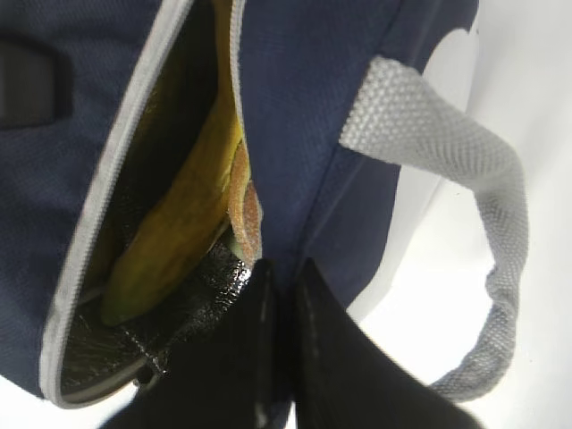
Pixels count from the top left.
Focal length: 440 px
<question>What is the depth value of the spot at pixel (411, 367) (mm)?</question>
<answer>300 millimetres</answer>
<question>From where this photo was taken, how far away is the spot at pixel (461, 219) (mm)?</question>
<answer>295 millimetres</answer>
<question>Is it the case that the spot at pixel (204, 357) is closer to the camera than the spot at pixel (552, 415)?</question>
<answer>yes</answer>
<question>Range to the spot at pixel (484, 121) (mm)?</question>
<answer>294 millimetres</answer>
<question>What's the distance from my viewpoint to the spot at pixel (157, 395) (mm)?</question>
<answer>63 millimetres</answer>
